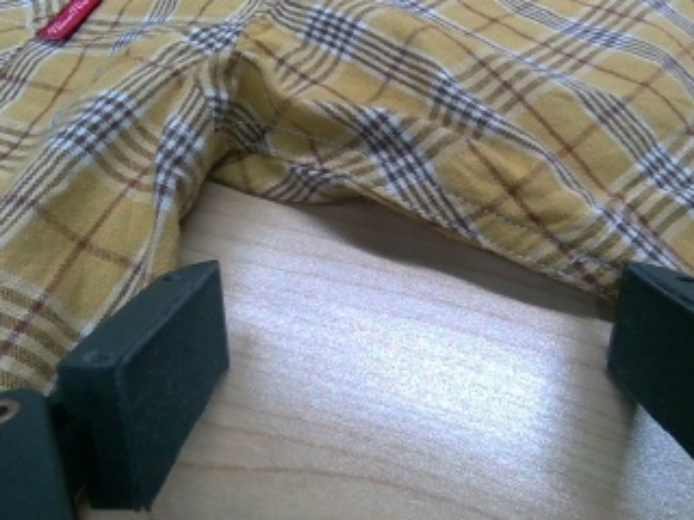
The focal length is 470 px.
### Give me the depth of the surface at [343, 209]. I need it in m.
0.125 metres

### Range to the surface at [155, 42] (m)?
0.129 metres

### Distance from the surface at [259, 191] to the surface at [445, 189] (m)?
0.051 metres

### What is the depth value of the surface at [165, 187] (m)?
0.115 metres

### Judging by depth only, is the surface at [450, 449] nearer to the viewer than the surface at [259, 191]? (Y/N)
Y

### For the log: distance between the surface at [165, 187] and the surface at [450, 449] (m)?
0.088 metres

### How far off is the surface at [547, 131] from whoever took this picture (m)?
0.112 metres

